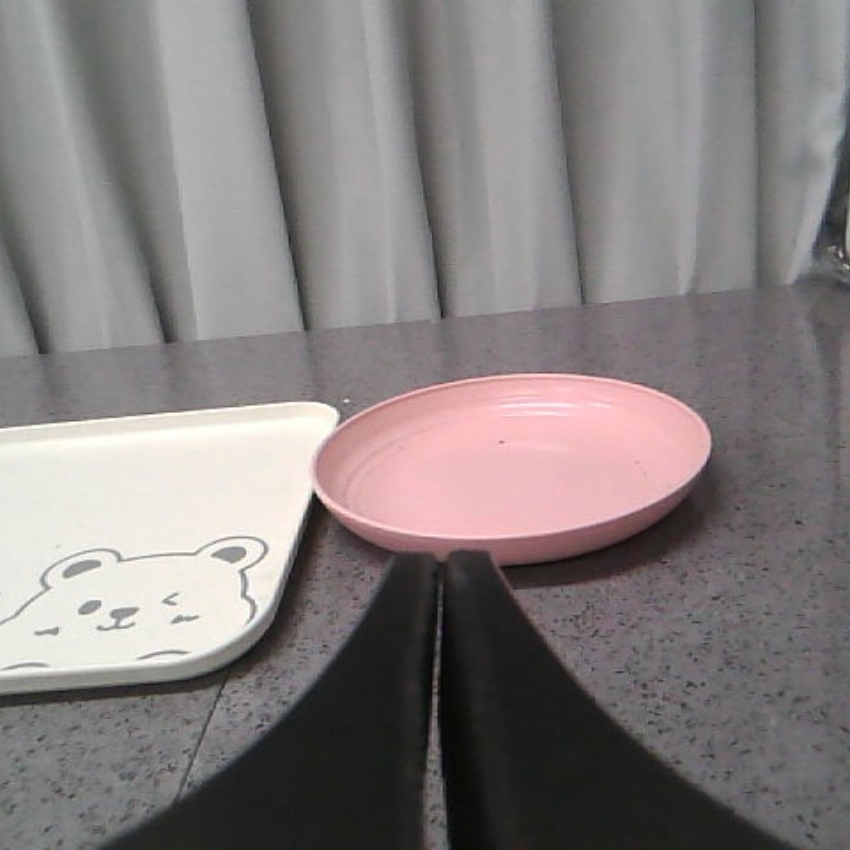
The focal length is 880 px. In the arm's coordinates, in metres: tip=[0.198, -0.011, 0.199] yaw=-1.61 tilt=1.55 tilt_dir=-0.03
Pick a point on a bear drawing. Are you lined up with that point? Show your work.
Bear drawing: at (107, 610)
Going straight down, the gripper lands: below the picture
Gap right in the picture ≈ -0.159 m
Gap up in the picture ≈ 0.215 m
Picture right, in the arm's axes = (cos(yaw), sin(yaw)) = (cos(-1.61), sin(-1.61)) = (-0.039, -0.999)
Picture up, in the arm's axes = (-sin(yaw), cos(yaw)) = (0.999, -0.039)
Move = gap right · picture right + gap up · picture up = -0.159 · (-0.039, -0.999) + 0.215 · (0.999, -0.039) = (0.221, 0.150) m
New position = tip + move = (0.198, -0.011) + (0.221, 0.150) = (0.419, 0.139) m
Distance to move = √(0.221² + 0.150²) = 0.267 m
Lined up (within 0.02 m)? 0.267 ≥ 0.02, so no
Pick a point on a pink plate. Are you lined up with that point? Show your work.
Pink plate: at (523, 468)
Going straight down, the gripper lands: below the picture
Gap right in the picture ≈ 0.029 m
Gap up in the picture ≈ 0.317 m
Picture right, in the arm's axes = (cos(yaw), sin(yaw)) = (cos(-1.61), sin(-1.61)) = (-0.039, -0.999)
Picture up, in the arm's axes = (-sin(yaw), cos(yaw)) = (0.999, -0.039)
Move = gap right · picture right + gap up · picture up = 0.029 · (-0.039, -0.999) + 0.317 · (0.999, -0.039) = (0.316, -0.041) m
New position = tip + move = (0.198, -0.011) + (0.316, -0.041) = (0.514, -0.052) m
Distance to move = √(0.316² + (-0.041)²) = 0.319 m
Lined up (within 0.02 m)? 0.319 ≥ 0.02, so no
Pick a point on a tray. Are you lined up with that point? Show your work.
Tray: at (101, 549)
Going straight down, the gripper lands: below the picture
Gap right in the picture ≈ -0.181 m
Gap up in the picture ≈ 0.269 m
Picture right, in the arm's axes = (cos(yaw), sin(yaw)) = (cos(-1.61), sin(-1.61)) = (-0.039, -0.999)
Picture up, in the arm's axes = (-sin(yaw), cos(yaw)) = (0.999, -0.039)
Move = gap right · picture right + gap up · picture up = -0.181 · (-0.039, -0.999) + 0.269 · (0.999, -0.039) = (0.276, 0.170) m
New position = tip + move = (0.198, -0.011) + (0.276, 0.170) = (0.474, 0.159) m
Distance to move = √(0.276² + 0.170²) = 0.324 m
Lined up (within 0.02 m)? 0.324 ≥ 0.02, so no
